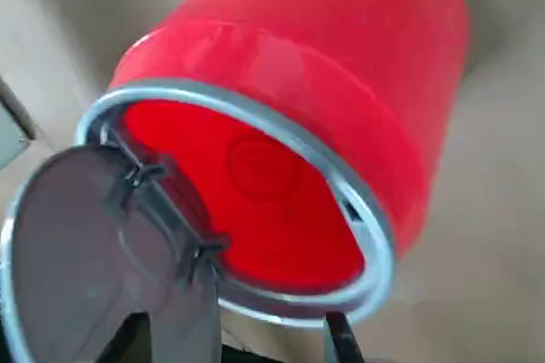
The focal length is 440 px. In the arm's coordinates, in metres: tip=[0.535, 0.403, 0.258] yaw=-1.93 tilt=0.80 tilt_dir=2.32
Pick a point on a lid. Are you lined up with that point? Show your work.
Lid: pixel (106, 239)
Where the gripper would land if lowered vertically: (399, 12)
Gap right in the image ≈ -0.087 m
Gap up in the image ≈ -0.027 m
Image right, in the arm's axes = (cos(yaw), sin(yaw)) = (cos(-1.93), sin(-1.93)) = (-0.352, -0.936)
Image up, in the arm's axes = (-sin(yaw), cos(yaw)) = (0.936, -0.352)
Move = gap right * image right + gap up * image up = -0.087 * (-0.352, -0.936) + (-0.027) * (0.936, -0.352) = (0.005, 0.091) m
New position = tip + move = (0.535, 0.403) + (0.005, 0.091) = (0.540, 0.494) m
Distance to move = sqrt(0.005^2 + 0.091^2) = 0.091 m
Lined up (within 0.02 m)? 0.091 >= 0.02, so no
